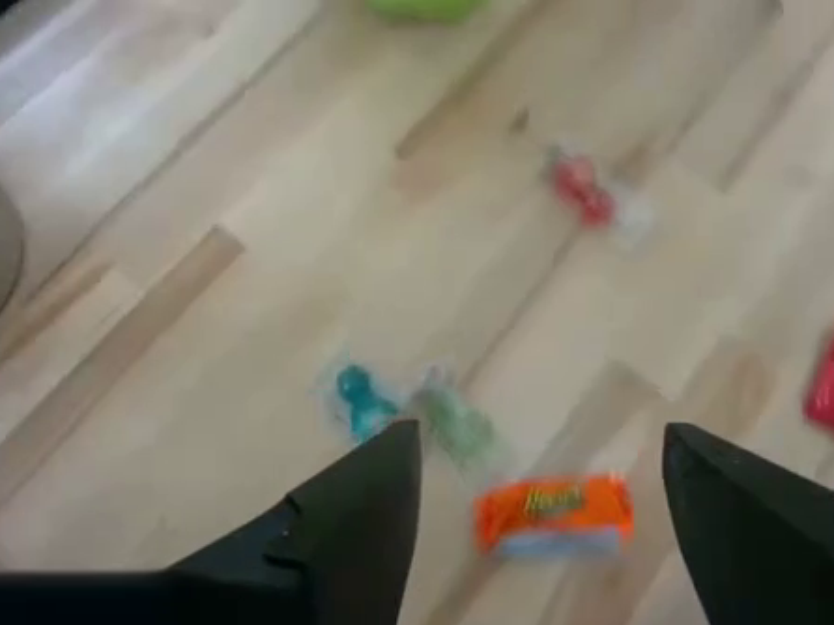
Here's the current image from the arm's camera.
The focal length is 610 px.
If the two vertical halves of the frame changed places, would the orange packet located at (548, 515) be found to the right of the centre line? no
Sharing only one half of the picture, right or left, which half would mostly show the orange packet located at (548, 515)? right
